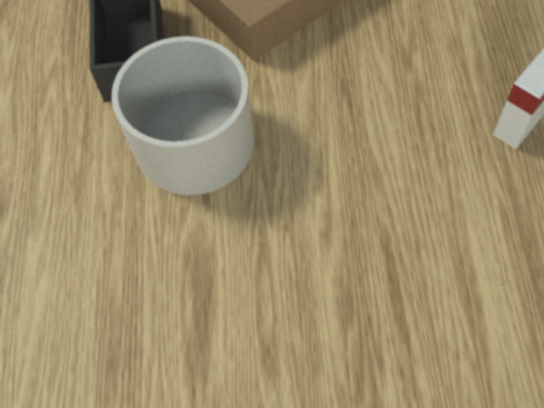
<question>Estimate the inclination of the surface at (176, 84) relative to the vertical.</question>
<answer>1 degree</answer>
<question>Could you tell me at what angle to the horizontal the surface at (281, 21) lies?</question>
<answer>90 degrees</answer>
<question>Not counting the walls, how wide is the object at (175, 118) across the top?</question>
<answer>6.4 cm</answer>
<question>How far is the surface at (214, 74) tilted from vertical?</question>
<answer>1 degree</answer>
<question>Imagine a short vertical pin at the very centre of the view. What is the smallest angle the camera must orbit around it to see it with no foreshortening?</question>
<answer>62 degrees</answer>
